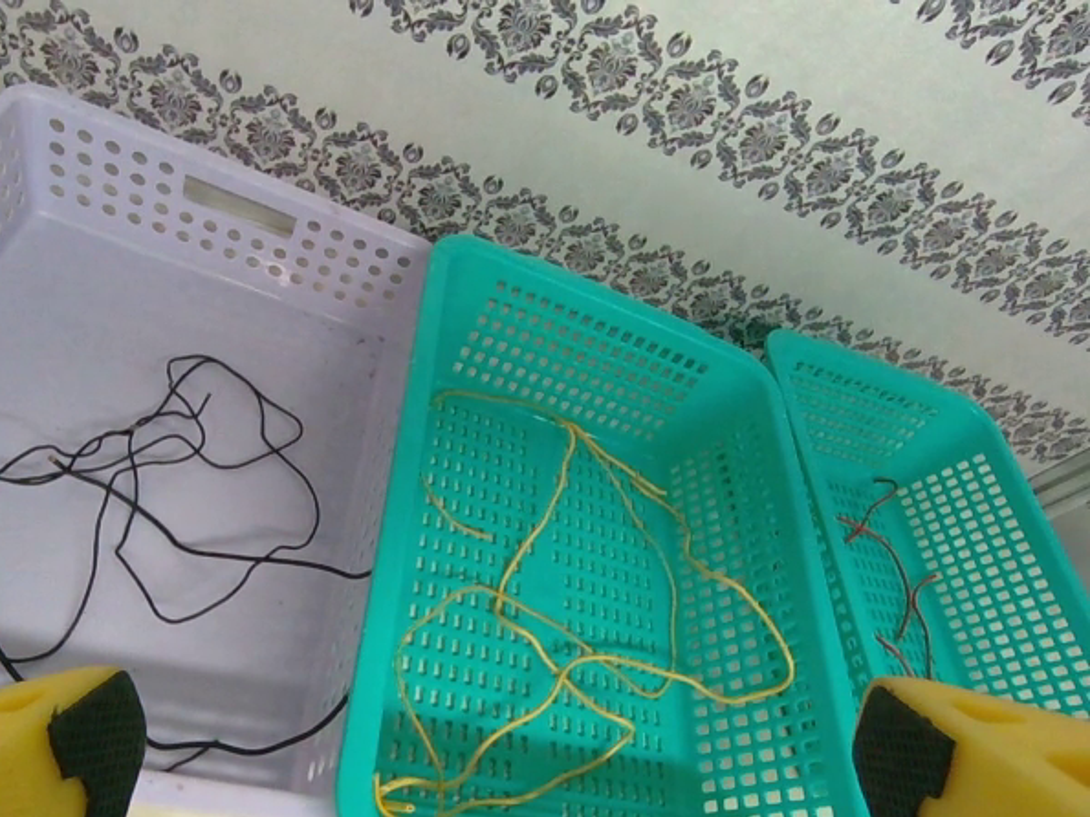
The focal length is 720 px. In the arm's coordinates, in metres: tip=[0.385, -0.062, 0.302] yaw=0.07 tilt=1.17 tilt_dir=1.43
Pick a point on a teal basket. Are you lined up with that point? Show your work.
Teal basket: at (720, 792)
Where the gripper would land if lowered vertically: below the image
Gap right in the image: about 0.267 m
Gap up in the image: about 0.064 m
Image right, in the arm's axes = (cos(yaw), sin(yaw)) = (cos(0.07), sin(0.07)) = (0.998, 0.070)
Image up, in the arm's axes = (-sin(yaw), cos(yaw)) = (-0.070, 0.998)
Move = gap right * image right + gap up * image up = 0.267 * (0.998, 0.070) + 0.064 * (-0.070, 0.998) = (0.262, 0.083) m
Target = tip + move = (0.385, -0.062) + (0.262, 0.083) = (0.647, 0.021) m
Distance to move = sqrt(0.262^2 + 0.083^2) = 0.275 m
Lined up (within 0.02 m)? 0.275 >= 0.02, so no
